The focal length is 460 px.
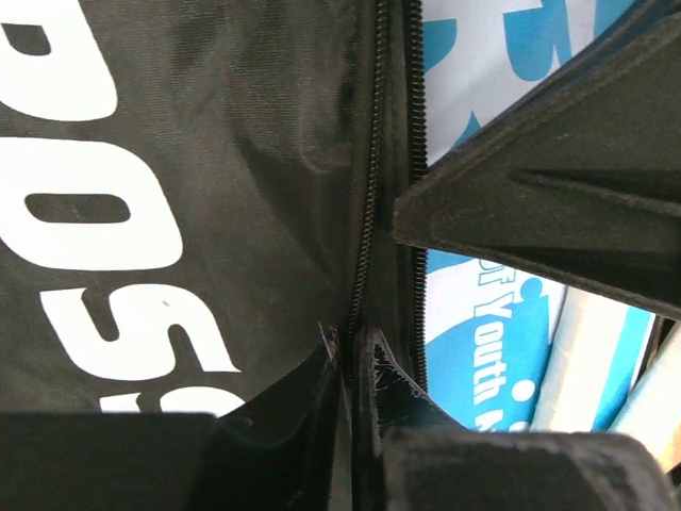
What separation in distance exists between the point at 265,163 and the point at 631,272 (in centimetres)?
11.0

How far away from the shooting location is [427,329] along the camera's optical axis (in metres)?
0.180

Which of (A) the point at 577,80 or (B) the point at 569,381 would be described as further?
(B) the point at 569,381

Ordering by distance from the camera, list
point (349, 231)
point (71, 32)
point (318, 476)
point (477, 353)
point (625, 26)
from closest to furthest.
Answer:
1. point (318, 476)
2. point (625, 26)
3. point (71, 32)
4. point (349, 231)
5. point (477, 353)

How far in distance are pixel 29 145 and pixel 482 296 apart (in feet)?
0.540

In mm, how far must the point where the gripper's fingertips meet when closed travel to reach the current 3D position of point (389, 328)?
25

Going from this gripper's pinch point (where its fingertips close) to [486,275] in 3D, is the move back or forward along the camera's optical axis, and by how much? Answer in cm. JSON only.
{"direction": "forward", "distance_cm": 3.8}

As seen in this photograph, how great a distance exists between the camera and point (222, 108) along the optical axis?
0.144 m

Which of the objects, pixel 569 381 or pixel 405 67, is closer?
pixel 405 67

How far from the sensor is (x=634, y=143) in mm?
93

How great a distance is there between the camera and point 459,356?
0.635 ft

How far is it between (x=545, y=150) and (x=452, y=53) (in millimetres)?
76

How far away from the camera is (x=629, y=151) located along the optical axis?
0.308 ft

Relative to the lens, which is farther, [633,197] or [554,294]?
[554,294]

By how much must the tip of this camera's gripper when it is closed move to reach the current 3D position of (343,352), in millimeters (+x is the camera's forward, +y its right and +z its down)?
(-17, -5, 1)

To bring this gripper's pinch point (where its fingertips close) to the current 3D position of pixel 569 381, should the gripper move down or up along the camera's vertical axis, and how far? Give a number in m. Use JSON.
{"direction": "down", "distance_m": 0.031}

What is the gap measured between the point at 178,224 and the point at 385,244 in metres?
0.068

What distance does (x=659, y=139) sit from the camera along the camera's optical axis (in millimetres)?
91

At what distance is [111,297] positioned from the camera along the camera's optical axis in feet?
0.505

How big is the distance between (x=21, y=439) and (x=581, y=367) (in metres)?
0.212

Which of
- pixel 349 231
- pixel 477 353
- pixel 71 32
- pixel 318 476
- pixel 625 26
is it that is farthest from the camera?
pixel 477 353

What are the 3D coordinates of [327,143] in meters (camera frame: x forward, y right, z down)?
(0.152, -0.004, -0.037)

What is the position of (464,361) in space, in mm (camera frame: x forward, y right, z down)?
(195, 54, 46)

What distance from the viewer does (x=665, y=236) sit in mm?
99

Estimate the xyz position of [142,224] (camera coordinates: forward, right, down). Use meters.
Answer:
(0.149, -0.062, -0.010)

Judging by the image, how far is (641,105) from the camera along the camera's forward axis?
8.9cm

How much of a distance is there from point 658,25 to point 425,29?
88 millimetres
